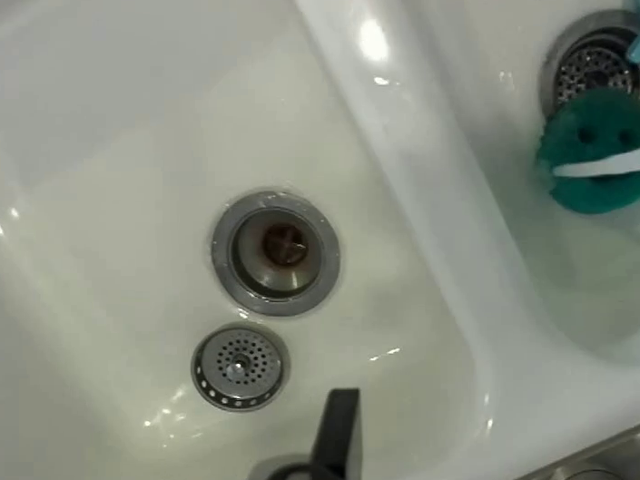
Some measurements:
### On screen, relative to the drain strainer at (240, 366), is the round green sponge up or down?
up

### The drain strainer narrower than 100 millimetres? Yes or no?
Yes

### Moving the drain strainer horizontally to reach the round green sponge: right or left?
right

